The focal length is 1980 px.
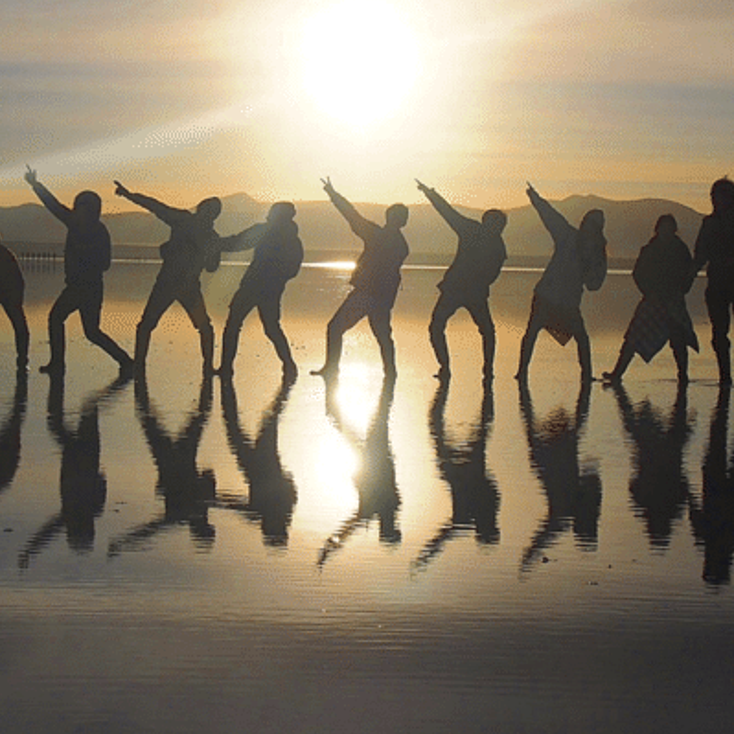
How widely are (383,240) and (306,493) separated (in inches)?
393

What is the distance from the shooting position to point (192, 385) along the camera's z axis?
20.8m

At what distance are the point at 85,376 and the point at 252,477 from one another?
9.87 meters

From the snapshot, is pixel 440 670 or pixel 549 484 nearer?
pixel 440 670

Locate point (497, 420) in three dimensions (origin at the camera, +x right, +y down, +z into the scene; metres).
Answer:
(1.12, 0.46, 17.05)

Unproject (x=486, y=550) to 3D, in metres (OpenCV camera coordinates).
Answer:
(0.57, 0.88, 9.47)

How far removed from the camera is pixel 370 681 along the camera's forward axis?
661 centimetres

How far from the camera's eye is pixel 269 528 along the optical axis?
10165mm

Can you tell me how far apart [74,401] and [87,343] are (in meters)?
10.8

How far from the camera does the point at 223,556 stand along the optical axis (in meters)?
9.25

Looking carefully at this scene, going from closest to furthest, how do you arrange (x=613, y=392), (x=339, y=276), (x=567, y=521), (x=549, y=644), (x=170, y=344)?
(x=549, y=644)
(x=567, y=521)
(x=613, y=392)
(x=170, y=344)
(x=339, y=276)

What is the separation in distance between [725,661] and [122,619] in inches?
90.4

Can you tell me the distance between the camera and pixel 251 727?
594cm

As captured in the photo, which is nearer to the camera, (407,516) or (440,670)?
(440,670)

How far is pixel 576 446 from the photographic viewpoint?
14.7 m

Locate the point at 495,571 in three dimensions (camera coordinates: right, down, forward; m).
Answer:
(0.58, 0.91, 8.89)

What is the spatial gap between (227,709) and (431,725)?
647 mm

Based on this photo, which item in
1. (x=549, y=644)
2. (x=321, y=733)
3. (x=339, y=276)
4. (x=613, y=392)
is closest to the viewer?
(x=321, y=733)

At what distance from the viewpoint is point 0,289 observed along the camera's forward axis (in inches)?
907

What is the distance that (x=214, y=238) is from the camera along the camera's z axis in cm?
2239

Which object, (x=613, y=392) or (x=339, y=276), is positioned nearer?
(x=613, y=392)

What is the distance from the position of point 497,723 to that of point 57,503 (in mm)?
5501

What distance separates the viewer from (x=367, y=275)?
21277 mm
